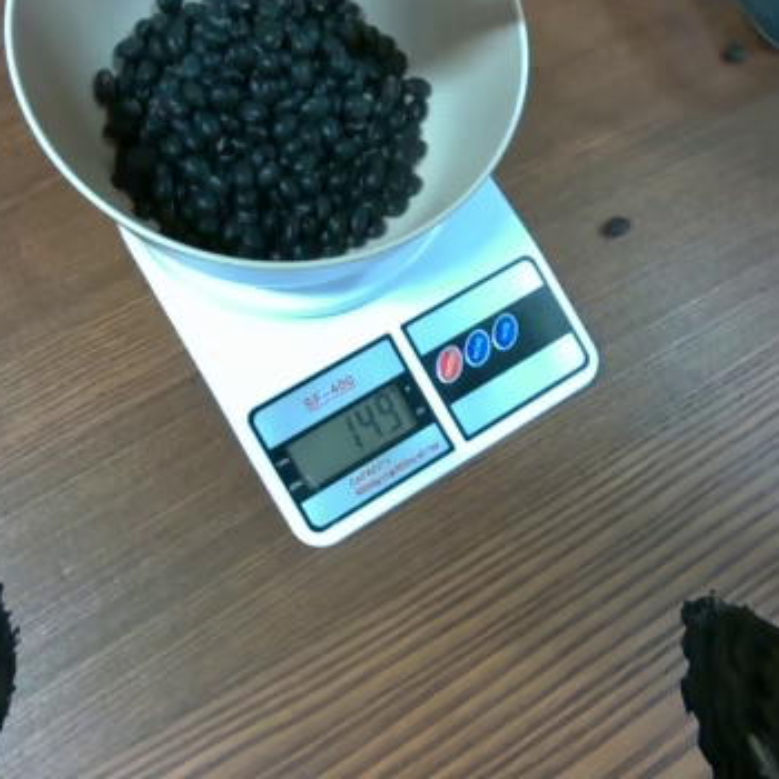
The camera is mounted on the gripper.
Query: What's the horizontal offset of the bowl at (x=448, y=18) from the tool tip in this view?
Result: right: 32 mm
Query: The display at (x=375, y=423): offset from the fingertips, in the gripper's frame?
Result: right: 4 mm / down: 73 mm / forward: 185 mm
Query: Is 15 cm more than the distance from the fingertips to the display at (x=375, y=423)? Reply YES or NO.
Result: NO
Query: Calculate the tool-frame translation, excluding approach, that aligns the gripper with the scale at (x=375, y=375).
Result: right: 4 mm / down: 56 mm
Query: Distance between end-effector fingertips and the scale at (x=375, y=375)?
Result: approximately 204 mm
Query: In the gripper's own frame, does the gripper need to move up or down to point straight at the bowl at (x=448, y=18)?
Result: up
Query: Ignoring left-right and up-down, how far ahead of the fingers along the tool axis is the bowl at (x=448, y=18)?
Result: approximately 240 mm
